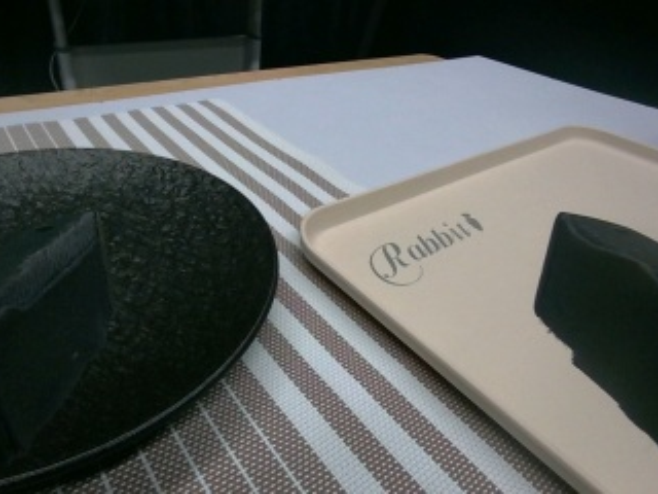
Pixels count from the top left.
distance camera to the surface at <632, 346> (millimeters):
74
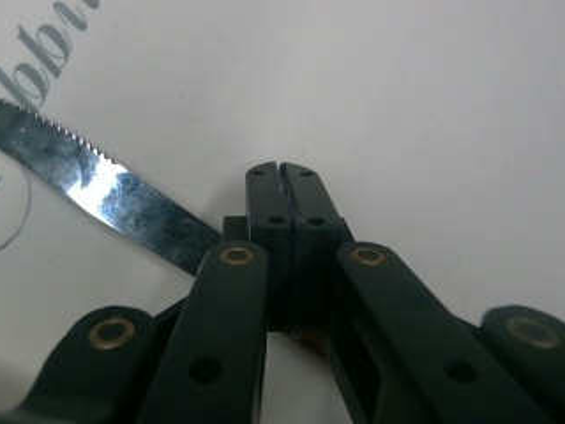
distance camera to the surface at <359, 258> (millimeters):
76
